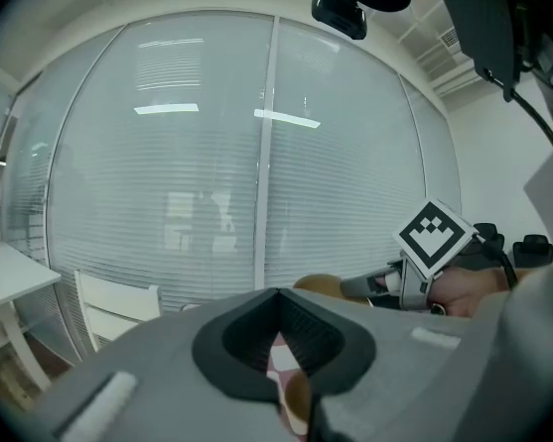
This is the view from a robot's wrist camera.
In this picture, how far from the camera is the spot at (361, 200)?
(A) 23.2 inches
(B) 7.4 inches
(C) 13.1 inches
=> (A)
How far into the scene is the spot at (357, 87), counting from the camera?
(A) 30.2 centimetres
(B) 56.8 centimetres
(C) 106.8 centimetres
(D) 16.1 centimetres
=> (B)
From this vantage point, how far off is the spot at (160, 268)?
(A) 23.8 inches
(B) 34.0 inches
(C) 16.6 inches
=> (C)
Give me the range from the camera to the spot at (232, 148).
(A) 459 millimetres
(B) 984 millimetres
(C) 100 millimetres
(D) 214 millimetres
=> (A)
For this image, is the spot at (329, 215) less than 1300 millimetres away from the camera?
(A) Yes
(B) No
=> (A)
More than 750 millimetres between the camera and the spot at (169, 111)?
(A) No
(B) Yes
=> (A)
